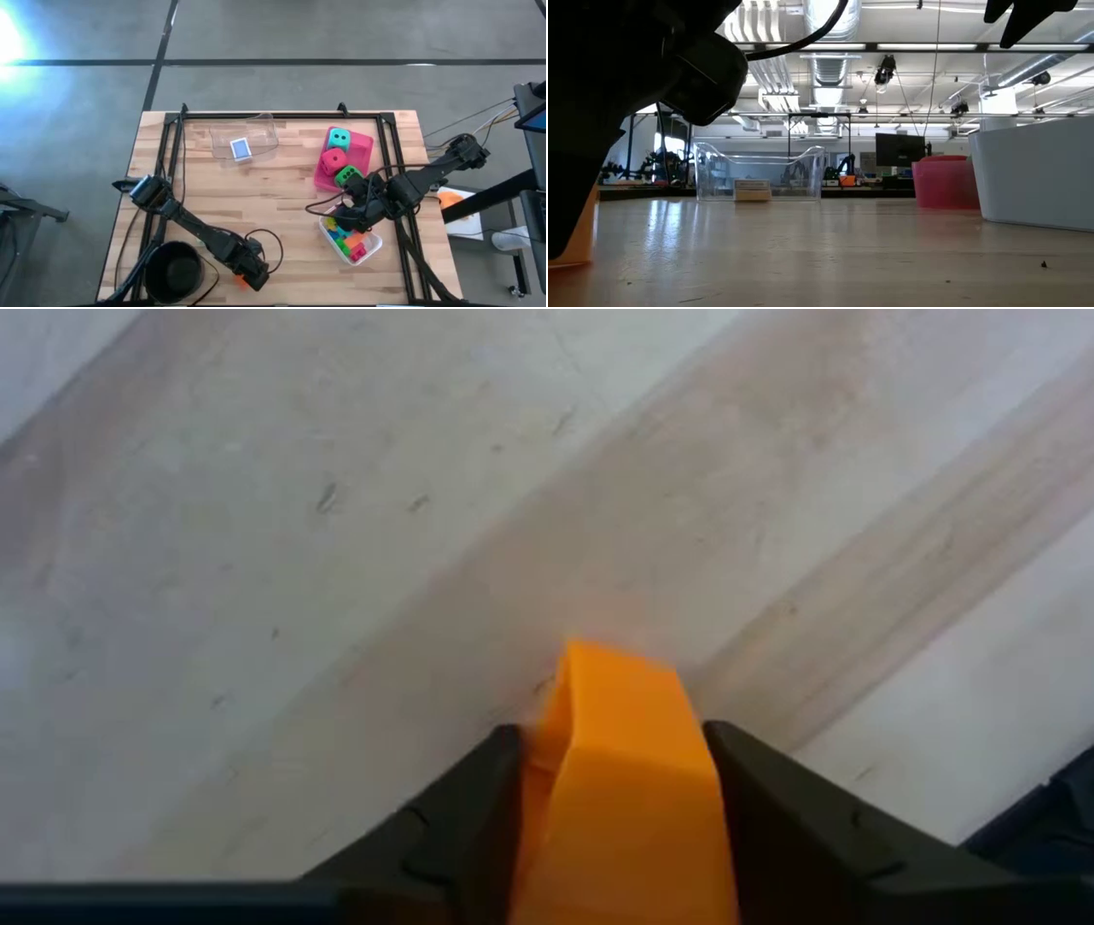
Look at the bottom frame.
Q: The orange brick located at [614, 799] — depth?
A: Close to 7.6 cm.
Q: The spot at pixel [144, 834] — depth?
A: Close to 9.4 cm.
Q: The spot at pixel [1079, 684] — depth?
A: Close to 13.0 cm.
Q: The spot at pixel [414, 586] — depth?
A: Close to 8.8 cm.
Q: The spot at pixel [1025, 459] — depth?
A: Close to 10.3 cm.
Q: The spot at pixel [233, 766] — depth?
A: Close to 9.3 cm.
